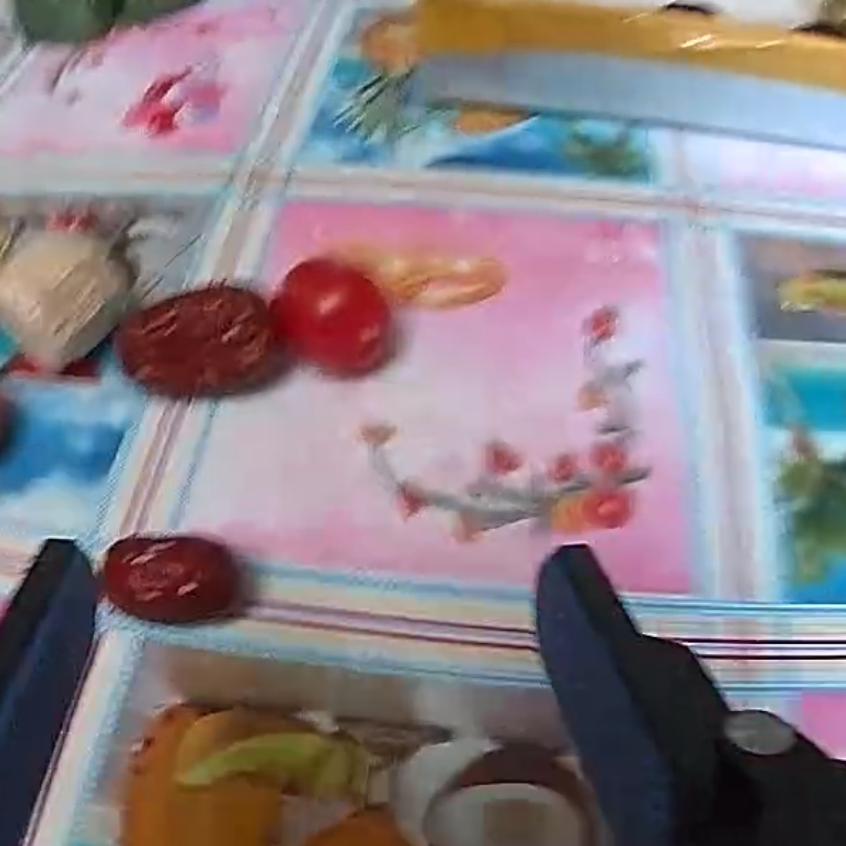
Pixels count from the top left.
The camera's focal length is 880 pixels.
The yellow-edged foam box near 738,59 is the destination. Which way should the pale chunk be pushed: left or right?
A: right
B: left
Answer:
A
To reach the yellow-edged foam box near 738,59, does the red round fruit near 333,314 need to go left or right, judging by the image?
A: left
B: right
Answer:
B
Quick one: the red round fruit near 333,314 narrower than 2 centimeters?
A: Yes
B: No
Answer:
B
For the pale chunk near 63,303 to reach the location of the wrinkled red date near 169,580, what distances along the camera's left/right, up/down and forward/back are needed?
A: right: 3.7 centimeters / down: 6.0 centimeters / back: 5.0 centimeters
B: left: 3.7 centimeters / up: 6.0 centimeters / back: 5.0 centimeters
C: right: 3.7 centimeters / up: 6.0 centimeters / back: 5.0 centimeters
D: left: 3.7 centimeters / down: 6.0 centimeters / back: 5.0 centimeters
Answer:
A
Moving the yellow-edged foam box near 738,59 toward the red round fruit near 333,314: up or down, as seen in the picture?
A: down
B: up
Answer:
A
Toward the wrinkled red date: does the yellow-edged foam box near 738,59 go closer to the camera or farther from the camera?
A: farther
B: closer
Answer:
B
